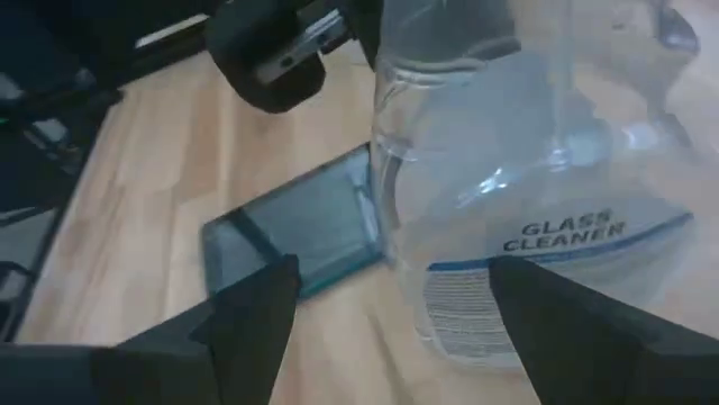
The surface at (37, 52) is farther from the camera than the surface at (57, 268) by 225 mm.
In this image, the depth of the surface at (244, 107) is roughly 431 mm.
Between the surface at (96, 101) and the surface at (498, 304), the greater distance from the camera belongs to the surface at (96, 101).
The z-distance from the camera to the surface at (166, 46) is 590 mm.
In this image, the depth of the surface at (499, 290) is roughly 103 mm.
